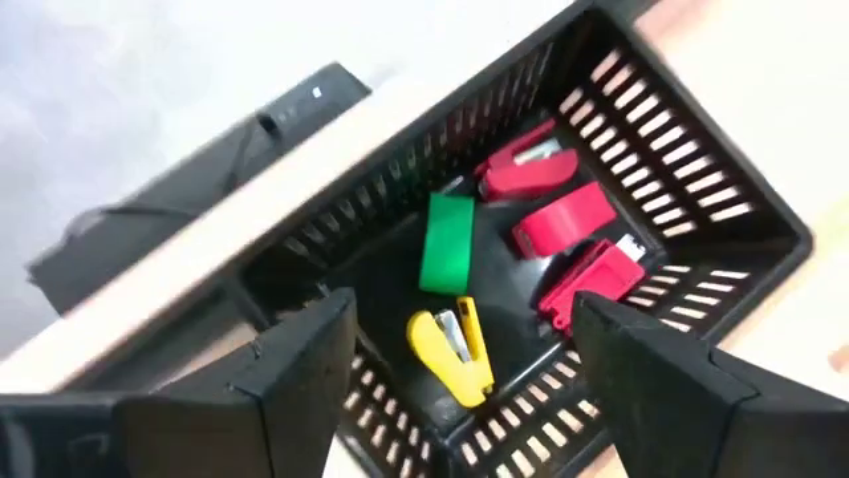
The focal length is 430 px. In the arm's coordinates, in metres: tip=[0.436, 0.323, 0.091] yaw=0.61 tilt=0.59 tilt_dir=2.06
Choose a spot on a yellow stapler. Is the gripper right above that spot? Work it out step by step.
Yellow stapler: pixel (451, 357)
Where the gripper would land: (444, 328)
Offset right in the image ≈ 0.003 m
Offset up in the image ≈ -0.010 m
Image right, in the arm's axes = (cos(yaw), sin(yaw)) = (cos(0.61), sin(0.61)) = (0.820, 0.573)
Image up, in the arm's axes = (-sin(yaw), cos(yaw)) = (-0.573, 0.820)
Move = offset right × image right + offset up × image up = 0.003 × (0.820, 0.573) + (-0.010) × (-0.573, 0.820) = (0.008, -0.006) m
Target = tip + move = (0.436, 0.323) + (0.008, -0.006) = (0.444, 0.317) m
Distance to move = √(0.008² + (-0.006)²) = 0.010 m
Lined up (within 0.02 m)? 0.010 < 0.02, so yes
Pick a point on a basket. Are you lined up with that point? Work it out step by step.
Basket: pixel (690, 174)
Where the gripper would land: (444, 328)
Offset right in the image ≈ 0.089 m
Offset up in the image ≈ 0.054 m
Image right, in the arm's axes = (cos(yaw), sin(yaw)) = (cos(0.61), sin(0.61)) = (0.820, 0.573)
Image up, in the arm's axes = (-sin(yaw), cos(yaw)) = (-0.573, 0.820)
Move = offset right × image right + offset up × image up = 0.089 × (0.820, 0.573) + 0.054 × (-0.573, 0.820) = (0.042, 0.095) m
Target = tip + move = (0.436, 0.323) + (0.042, 0.095) = (0.478, 0.418) m
Distance to move = √(0.042² + 0.095²) = 0.104 m
Lined up (within 0.02 m)? 0.104 ≥ 0.02, so no
